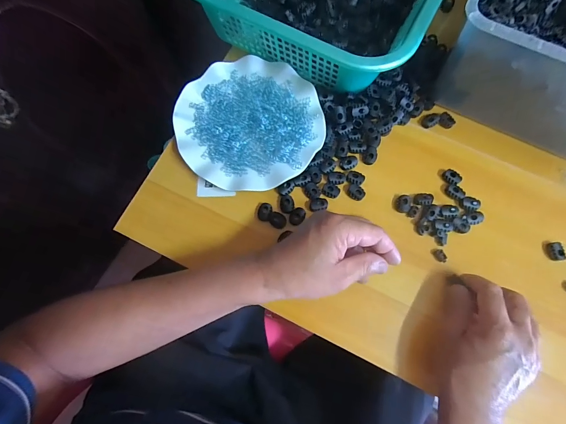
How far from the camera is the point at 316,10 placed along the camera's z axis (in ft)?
1.351

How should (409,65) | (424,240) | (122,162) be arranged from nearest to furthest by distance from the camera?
(424,240) → (409,65) → (122,162)

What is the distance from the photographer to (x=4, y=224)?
22.92 inches

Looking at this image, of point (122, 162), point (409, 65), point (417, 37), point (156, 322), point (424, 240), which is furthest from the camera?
point (122, 162)

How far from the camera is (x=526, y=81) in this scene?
314mm

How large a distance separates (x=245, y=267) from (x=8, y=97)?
1.301 feet

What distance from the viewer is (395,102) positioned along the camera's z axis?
39.6 centimetres

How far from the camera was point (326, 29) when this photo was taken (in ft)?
1.315

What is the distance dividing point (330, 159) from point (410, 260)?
0.157 meters

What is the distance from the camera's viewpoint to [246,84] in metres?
0.404

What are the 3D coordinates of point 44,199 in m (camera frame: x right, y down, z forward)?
(-0.519, -0.026, 0.658)

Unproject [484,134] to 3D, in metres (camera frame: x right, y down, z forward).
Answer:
(0.264, -0.101, 0.397)

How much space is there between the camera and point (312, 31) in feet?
1.337

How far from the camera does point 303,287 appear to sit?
0.267 metres

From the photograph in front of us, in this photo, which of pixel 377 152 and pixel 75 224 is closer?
pixel 377 152

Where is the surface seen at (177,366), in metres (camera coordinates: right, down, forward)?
(-0.127, 0.187, 0.366)

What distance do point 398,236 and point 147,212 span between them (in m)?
0.309

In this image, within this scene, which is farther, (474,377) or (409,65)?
(409,65)

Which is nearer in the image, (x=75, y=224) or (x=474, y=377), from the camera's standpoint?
(x=474, y=377)

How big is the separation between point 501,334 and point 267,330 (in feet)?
1.130

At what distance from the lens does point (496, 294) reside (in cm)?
30.1

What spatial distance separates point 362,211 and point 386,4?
27.9 cm

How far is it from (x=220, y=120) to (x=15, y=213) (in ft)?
1.672
